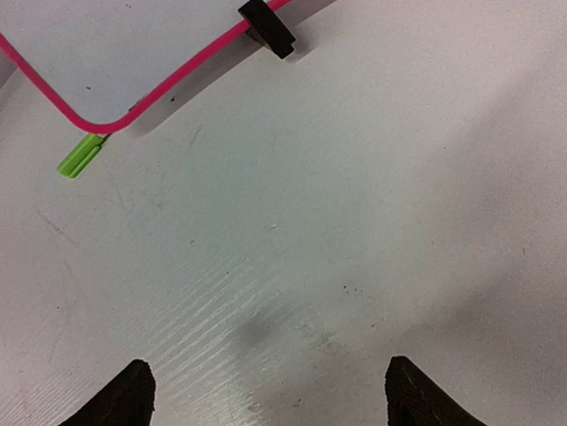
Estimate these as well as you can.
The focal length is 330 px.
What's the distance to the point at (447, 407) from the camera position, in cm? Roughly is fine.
Around 6 cm.
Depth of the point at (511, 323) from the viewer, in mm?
Close to 102 mm.
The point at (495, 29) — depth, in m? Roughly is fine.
The point at (495, 29) sits about 0.14 m away.
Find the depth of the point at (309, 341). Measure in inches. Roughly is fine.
5 in or so.
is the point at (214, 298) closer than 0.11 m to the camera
no
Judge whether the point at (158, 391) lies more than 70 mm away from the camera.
yes
